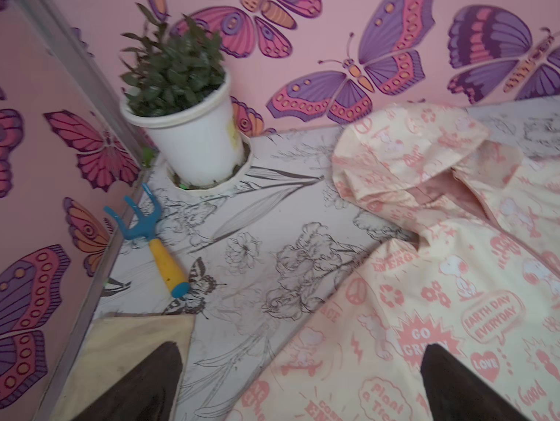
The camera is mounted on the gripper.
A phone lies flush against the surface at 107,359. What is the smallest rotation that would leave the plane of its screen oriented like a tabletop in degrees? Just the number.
3
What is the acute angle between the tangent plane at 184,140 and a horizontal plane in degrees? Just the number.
87
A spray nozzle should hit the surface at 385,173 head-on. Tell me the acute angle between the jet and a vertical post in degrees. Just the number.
20
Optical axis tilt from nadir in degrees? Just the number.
39
